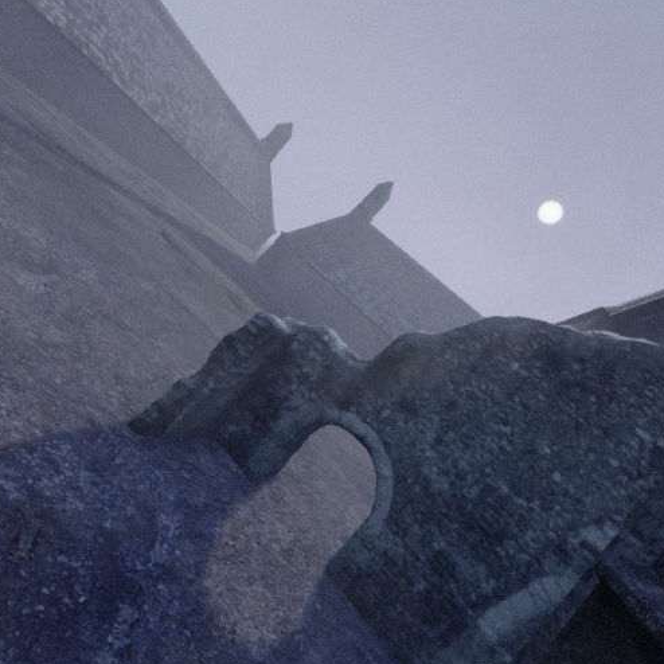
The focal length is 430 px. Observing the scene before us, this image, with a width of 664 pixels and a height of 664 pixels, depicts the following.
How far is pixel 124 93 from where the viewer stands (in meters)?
23.4

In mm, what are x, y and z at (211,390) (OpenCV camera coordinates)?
(-1263, 597, 4747)

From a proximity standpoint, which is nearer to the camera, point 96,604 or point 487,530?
point 96,604

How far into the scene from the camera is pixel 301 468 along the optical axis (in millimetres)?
7055

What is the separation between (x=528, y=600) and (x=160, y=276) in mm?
9100

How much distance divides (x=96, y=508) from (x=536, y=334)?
4.56m

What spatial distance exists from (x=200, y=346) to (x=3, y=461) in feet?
16.7

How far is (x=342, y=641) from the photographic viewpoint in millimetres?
4340

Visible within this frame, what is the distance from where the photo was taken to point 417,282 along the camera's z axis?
33764 millimetres

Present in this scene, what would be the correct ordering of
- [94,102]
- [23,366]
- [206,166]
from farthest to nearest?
[206,166] → [94,102] → [23,366]

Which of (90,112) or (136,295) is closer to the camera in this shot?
(136,295)

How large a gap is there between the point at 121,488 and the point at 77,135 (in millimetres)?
20456

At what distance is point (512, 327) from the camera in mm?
4971

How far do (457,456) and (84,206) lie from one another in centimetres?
984

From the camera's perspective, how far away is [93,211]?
10.3 metres

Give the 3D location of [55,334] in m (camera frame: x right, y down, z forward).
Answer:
(-3.01, -0.01, 4.93)

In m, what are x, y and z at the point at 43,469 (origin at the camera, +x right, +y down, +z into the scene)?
(-2.09, 0.98, 3.37)

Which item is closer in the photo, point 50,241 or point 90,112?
point 50,241

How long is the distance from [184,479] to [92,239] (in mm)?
6061

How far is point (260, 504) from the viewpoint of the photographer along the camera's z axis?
5230 mm

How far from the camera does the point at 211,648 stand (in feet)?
10.6

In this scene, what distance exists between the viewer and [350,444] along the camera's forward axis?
10511 millimetres

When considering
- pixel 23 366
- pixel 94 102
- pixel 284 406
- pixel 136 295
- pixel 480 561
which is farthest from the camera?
pixel 94 102
